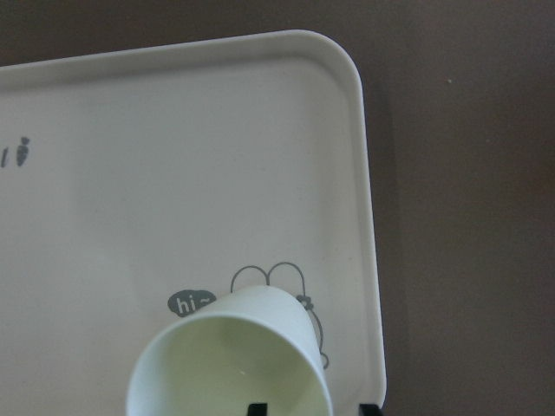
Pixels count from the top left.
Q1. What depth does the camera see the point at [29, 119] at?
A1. 232 mm

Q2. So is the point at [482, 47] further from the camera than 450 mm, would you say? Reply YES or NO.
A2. NO

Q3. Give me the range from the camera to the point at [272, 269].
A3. 226 mm

